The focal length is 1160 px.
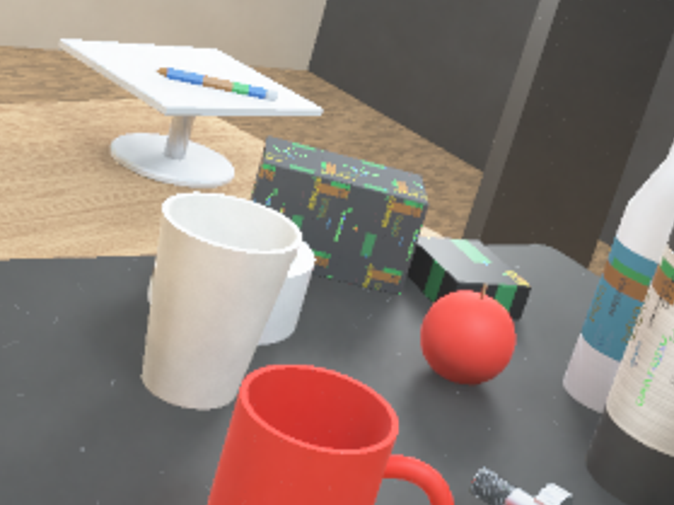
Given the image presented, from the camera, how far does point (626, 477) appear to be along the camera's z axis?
2.245 ft

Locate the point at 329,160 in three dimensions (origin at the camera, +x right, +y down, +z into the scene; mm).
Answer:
(-6, -70, 888)

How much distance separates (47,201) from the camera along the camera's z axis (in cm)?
87.7

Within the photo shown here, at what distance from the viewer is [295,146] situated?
0.899m

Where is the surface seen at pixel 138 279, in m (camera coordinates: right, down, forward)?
(-0.131, 0.017, 0.794)

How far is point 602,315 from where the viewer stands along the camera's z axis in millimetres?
779

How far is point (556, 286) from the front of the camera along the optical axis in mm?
995

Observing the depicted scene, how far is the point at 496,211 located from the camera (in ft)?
6.608

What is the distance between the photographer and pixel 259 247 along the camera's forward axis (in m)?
0.685

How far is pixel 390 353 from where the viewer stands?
78.9cm

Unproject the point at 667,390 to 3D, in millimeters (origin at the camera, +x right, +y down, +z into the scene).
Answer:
(191, 80, 660)

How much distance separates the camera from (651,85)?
2.332m
